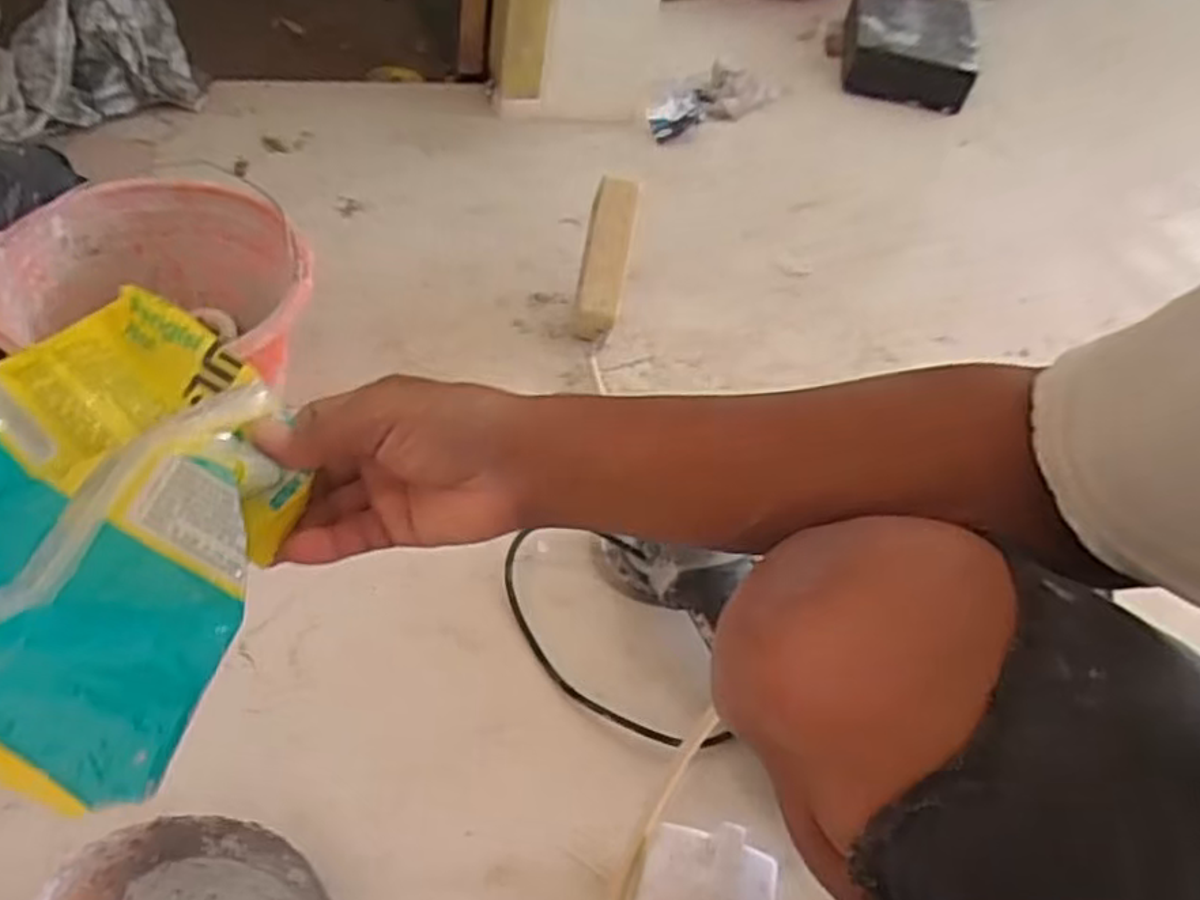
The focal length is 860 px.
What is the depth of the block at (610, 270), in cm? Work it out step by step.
Edge pixels: (620, 177), (590, 343)
Actual size ≈ 17.6 cm
Size in the image = sqrt((620 - 590)^2 + (343 - 177)^2) = 169 px
Distance = focal length * actual size / size in the image = 860 * 17.6 / 169 = 89.6 cm
